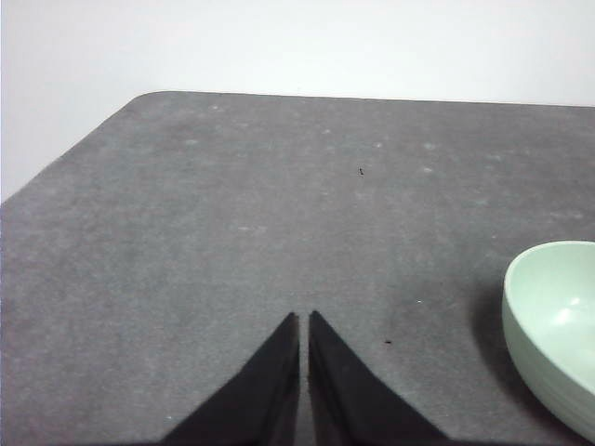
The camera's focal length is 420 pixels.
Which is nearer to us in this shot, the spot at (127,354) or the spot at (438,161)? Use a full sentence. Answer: Between the spot at (438,161) and the spot at (127,354), the nearer to the camera turns out to be the spot at (127,354).
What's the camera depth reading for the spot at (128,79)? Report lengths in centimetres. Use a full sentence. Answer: The depth at the spot at (128,79) is 69.4 cm.
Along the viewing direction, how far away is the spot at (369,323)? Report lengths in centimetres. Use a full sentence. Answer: The spot at (369,323) lies at roughly 28.3 cm from the camera.
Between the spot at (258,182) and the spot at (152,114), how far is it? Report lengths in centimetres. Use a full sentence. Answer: Between the spot at (152,114) and the spot at (258,182), the distance is 26.7 cm.
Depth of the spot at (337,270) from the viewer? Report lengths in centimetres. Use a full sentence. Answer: From the lens, the spot at (337,270) is about 32.8 cm away.
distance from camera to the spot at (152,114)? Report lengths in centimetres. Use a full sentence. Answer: From where the picture was taken, the spot at (152,114) is about 61.6 cm away.
